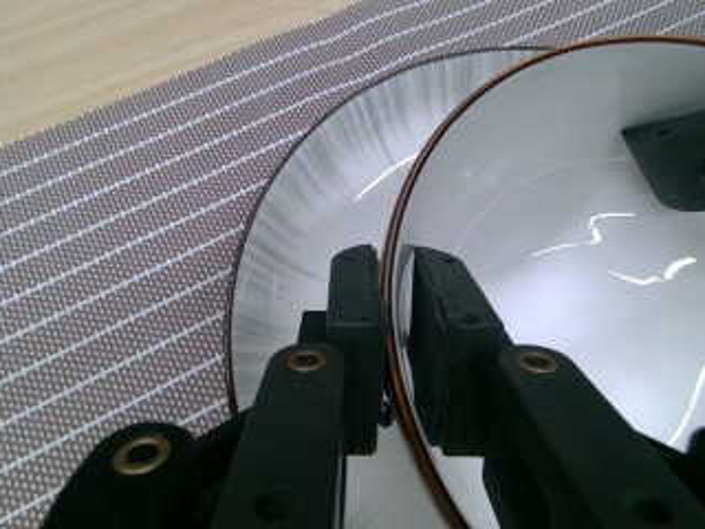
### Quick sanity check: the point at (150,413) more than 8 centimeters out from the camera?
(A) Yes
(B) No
(A)

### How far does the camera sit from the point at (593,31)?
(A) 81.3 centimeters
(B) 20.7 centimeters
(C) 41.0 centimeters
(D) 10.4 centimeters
(B)

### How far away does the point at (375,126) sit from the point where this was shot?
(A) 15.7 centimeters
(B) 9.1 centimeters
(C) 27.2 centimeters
(A)

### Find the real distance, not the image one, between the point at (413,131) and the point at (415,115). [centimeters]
0.5 centimeters.

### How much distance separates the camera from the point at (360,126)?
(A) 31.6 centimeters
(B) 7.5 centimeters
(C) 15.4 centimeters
(C)

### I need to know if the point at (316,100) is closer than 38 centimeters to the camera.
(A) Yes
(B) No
(A)

